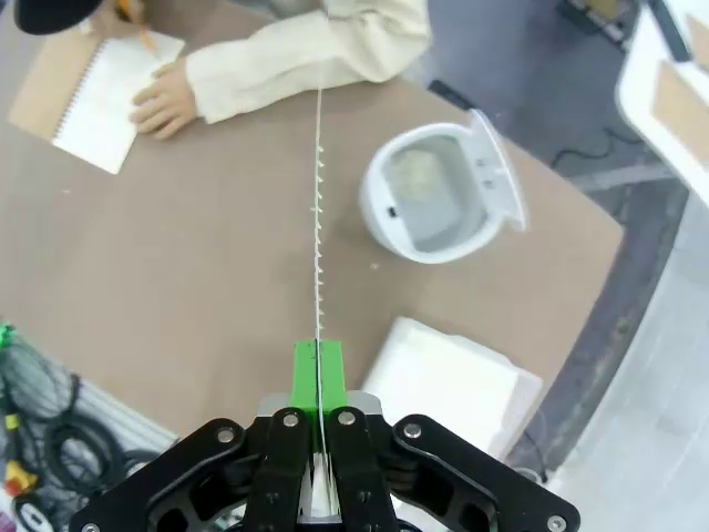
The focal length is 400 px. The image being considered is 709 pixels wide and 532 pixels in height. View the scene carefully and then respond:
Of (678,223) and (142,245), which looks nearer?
(142,245)

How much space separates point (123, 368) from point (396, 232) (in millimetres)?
436

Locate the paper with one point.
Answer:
(318, 210)

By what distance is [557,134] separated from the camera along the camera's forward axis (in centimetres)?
140.3

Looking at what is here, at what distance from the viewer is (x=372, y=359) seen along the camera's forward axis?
53.5cm

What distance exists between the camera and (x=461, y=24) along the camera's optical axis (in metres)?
1.332

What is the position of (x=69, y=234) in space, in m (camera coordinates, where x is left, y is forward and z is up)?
(0.417, 0.483, 0.061)

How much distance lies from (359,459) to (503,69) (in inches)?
64.60

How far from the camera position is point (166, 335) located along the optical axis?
511 millimetres

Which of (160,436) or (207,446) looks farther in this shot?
(160,436)

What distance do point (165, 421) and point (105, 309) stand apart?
186 mm

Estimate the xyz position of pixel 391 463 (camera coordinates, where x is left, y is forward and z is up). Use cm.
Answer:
(-1.0, 9.9, -5.0)

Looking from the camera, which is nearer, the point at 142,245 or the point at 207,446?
the point at 207,446

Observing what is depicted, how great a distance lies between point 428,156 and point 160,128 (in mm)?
349

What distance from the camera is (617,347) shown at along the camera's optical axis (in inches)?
60.24

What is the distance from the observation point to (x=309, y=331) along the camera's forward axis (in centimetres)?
52.4

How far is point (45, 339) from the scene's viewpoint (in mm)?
498

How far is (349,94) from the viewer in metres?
0.489
